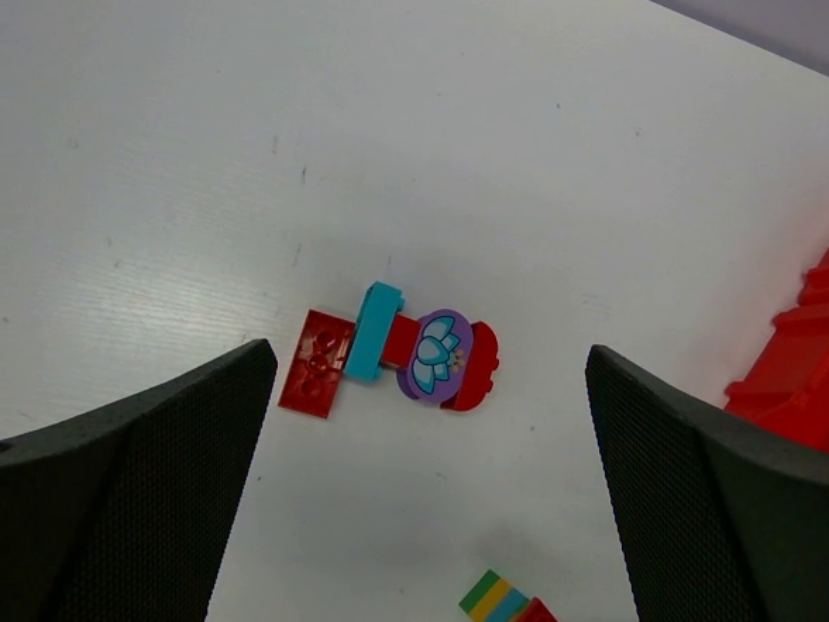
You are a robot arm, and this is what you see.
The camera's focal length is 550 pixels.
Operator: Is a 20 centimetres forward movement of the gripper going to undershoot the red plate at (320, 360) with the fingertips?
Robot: no
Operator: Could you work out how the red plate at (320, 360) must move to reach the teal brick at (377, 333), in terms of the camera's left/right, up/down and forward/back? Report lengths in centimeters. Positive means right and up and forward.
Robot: (3.6, 1.7, 0.0)
